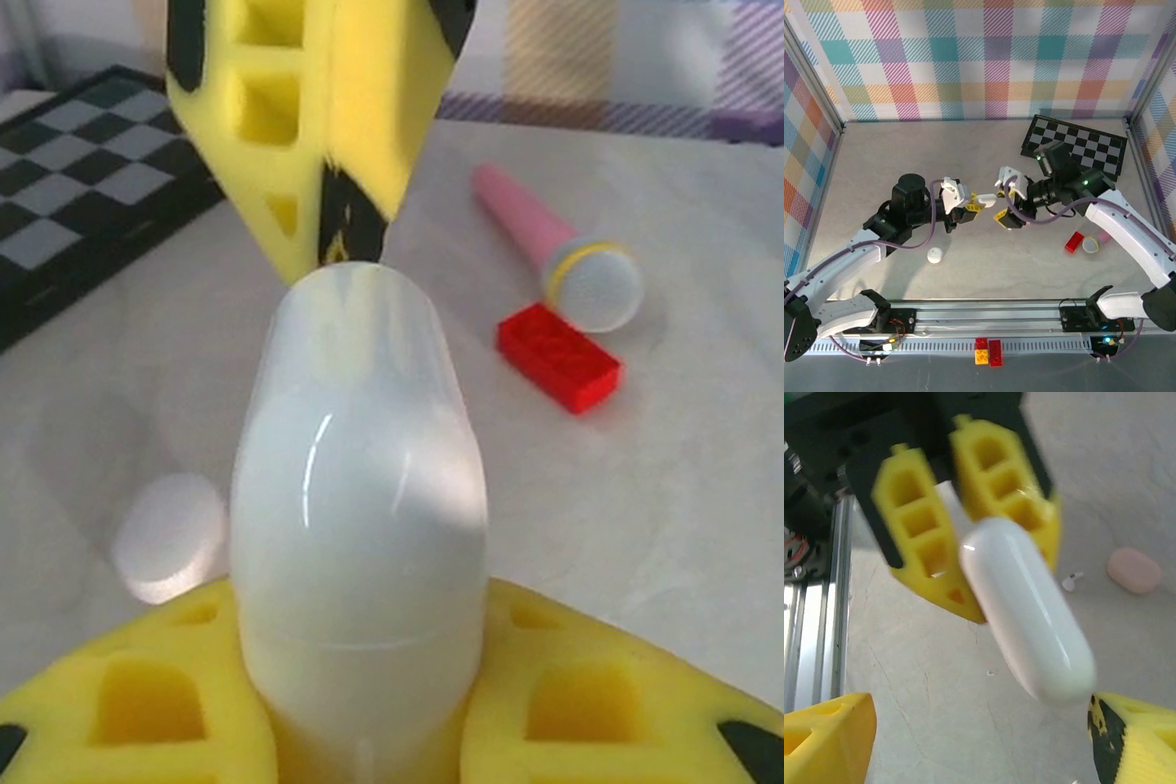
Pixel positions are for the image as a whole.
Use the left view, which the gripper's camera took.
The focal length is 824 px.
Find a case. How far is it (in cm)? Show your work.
Location: (356, 513)
Edge pixels: (230, 542), (486, 542)
Apparent size = 486 - 230 = 256 px
Physical size ≈ 1.9 cm
Distance from the camera = focal length * physical size / apparent size = 824 * 1.9 / 256 = 6.1 cm
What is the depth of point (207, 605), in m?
0.077
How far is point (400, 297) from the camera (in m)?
0.080
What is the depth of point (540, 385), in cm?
43.8
